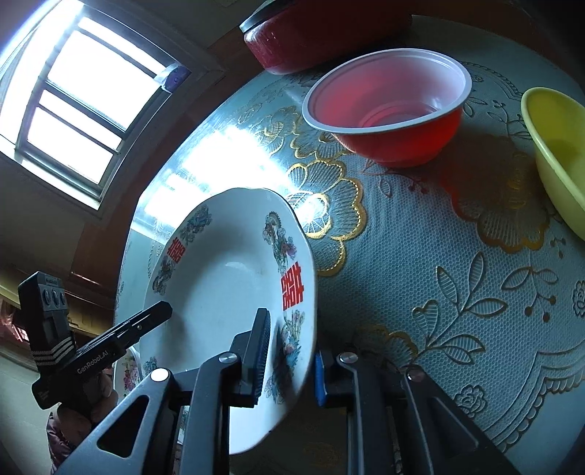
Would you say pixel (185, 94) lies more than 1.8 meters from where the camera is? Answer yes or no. no
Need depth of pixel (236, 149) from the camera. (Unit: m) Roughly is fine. Looks like 0.29 meters.
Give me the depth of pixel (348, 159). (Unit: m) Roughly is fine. That's 0.17 meters.
